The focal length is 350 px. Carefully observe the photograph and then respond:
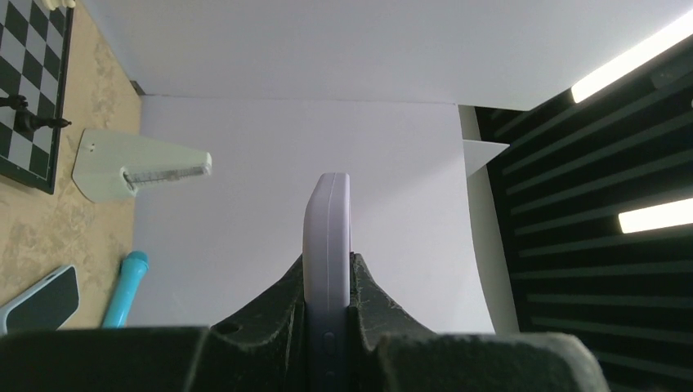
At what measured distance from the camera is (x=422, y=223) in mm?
1016

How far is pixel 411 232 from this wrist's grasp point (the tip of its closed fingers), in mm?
870

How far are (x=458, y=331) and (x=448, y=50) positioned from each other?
0.73 meters

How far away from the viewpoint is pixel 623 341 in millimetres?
1854

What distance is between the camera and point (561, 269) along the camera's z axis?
2.17 metres

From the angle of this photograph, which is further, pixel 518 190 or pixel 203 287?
pixel 518 190

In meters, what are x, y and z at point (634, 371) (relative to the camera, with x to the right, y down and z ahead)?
(1.475, 0.898, 1.812)

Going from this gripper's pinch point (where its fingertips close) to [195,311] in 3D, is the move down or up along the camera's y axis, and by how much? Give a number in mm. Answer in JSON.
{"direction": "down", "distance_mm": 231}

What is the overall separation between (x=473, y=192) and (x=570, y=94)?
89.6 cm

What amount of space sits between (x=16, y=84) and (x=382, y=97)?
824 mm

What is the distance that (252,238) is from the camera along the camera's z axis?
87.3cm

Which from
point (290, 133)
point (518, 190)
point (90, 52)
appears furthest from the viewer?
point (518, 190)

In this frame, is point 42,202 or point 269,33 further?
point 269,33

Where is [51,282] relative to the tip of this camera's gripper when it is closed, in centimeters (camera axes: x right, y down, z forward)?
(-39.4, 8.7, 31.5)

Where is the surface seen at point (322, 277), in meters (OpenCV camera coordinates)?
(-0.008, 0.021, 0.093)

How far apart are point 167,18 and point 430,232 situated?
81.4cm

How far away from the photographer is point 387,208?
3.282 ft

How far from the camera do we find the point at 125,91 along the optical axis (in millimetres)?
776

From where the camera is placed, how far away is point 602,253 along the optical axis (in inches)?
76.37

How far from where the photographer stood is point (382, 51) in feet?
2.80

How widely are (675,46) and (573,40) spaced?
1.26m

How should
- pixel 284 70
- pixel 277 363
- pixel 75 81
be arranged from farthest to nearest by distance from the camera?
pixel 284 70
pixel 75 81
pixel 277 363

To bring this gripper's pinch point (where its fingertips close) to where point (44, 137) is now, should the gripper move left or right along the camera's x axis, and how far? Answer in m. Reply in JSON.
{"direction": "left", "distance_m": 0.385}

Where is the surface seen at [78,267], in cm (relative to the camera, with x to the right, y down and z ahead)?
(-43.5, 10.8, 55.1)

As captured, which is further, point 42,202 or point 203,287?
point 203,287

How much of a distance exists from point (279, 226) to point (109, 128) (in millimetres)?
418

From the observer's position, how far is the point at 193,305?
2.607 feet
